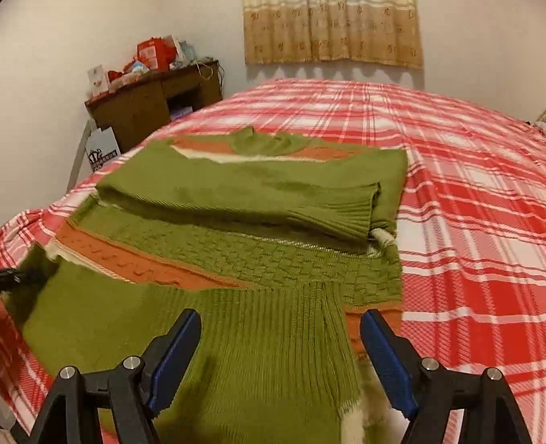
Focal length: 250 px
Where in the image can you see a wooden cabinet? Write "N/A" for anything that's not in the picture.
<148, 104>

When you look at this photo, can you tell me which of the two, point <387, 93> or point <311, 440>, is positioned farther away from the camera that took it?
point <387, 93>

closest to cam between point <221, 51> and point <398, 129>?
point <398, 129>

